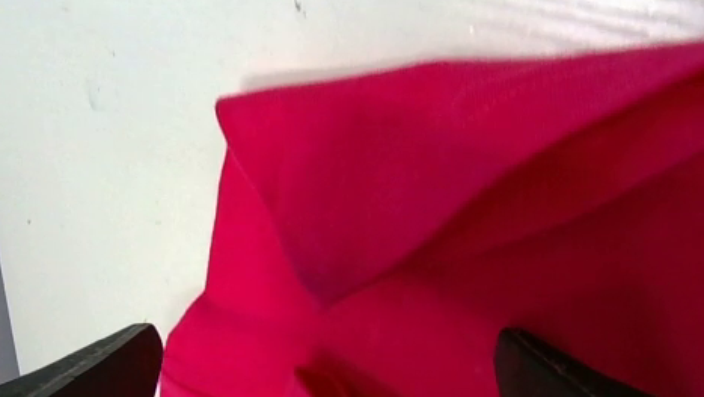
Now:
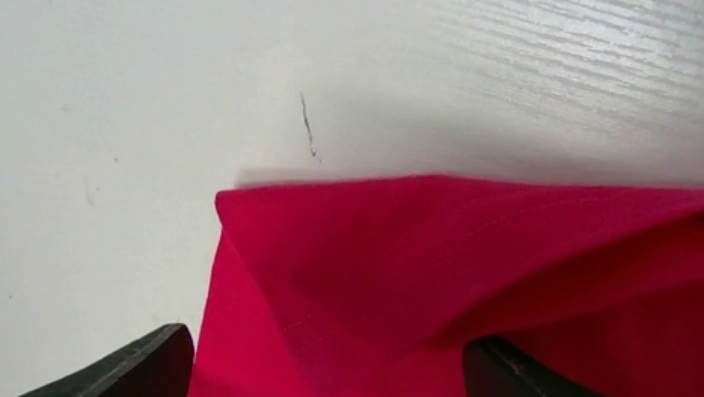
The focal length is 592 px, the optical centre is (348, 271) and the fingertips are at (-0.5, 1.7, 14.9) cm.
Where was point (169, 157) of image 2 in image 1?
[166, 45]
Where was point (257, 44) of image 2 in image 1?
out of view
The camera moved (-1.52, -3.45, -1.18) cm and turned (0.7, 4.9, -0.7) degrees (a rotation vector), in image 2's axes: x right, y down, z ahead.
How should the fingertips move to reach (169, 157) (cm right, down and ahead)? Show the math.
Match in image 1: (166, 45)
Lens distortion: small
Without the rotation = (166, 45) rotated by (-0.7, -4.9, 0.7) degrees = (113, 44)
Shift in y = 44 − 157 = -113 px
Pixels from centre = 44 − 271 = -227 px
Depth = (focal length × move down − pixels from centre × move ahead) / shift = (592 × (-3.45) − (-227) × (-1.18)) / (-113) = (-2042.4 − 267.86) / (-113) = -2310.26 / (-113) = 20.4 cm
Right of the camera = (x − centre x) × depth / focal length = (169 − 348) × 20.4 / 592 = -6.2 cm
Down from the camera = (y − centre y) × depth / focal length = (157 − 271) × 20.4 / 592 = -3.9 cm
From the fingertips = (right, down, depth) − fingertips = (-6.2, -3.9, 20.4) − (-0.5, 1.7, 14.9) = (-5.7, -5.6, 5.5) cm
Is that point where the fingertips would close? no
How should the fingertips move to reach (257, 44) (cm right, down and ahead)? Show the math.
Match in image 1: out of view, so can't triangulate
Estimated depth ≈ 16.2 cm
Right of the camera = (x − centre x) × depth / focal length = (257 − 348) × 16.2 / 592 = -2.5 cm
Down from the camera = (y − centre y) × depth / focal length = (44 − 271) × 16.2 / 592 = -6.2 cm
From the fingertips = (right, down, depth) − fingertips = (-2.5, -6.2, 16.2) − (-0.5, 1.7, 14.9) = (-2.0, -7.9, 1.3) cm
Is that point where the fingertips would close? no
